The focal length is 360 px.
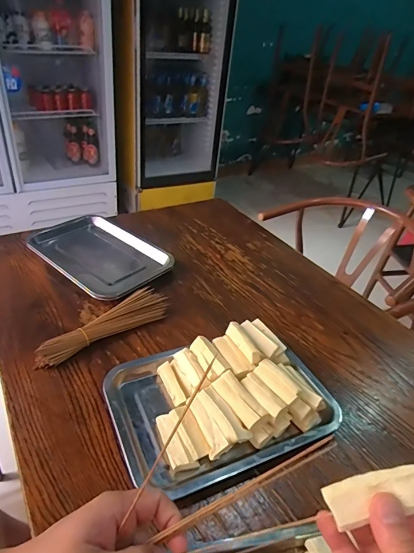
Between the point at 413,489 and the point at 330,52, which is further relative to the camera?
the point at 330,52

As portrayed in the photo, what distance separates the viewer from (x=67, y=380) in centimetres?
52.7

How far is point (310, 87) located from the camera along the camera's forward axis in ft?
8.349

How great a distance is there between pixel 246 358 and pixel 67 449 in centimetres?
27.8

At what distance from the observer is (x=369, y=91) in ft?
7.990

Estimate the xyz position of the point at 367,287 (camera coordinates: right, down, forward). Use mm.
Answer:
(732, 56, 1731)

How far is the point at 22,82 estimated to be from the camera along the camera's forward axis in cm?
172.5

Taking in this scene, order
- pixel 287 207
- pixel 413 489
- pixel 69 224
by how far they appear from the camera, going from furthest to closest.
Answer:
pixel 287 207 > pixel 69 224 > pixel 413 489

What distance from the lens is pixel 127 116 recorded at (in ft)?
6.961

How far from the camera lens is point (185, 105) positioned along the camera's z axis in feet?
7.649

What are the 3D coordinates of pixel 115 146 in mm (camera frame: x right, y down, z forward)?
(-540, -755, 2092)

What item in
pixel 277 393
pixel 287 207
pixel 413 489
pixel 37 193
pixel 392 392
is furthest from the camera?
pixel 37 193

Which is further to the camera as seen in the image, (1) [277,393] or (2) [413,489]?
(1) [277,393]

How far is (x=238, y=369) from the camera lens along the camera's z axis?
53.0cm

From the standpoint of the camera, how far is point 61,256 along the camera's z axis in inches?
33.34

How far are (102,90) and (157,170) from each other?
1.729 feet

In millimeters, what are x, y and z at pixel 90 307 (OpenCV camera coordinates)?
(-221, 60, 665)

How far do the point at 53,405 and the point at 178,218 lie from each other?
0.687 metres

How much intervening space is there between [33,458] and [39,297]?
32.7 centimetres

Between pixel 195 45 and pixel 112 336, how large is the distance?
2.182 metres

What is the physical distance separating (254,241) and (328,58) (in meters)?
2.092

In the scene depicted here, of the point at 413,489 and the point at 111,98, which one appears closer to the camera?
the point at 413,489

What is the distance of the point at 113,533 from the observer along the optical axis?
0.847 ft
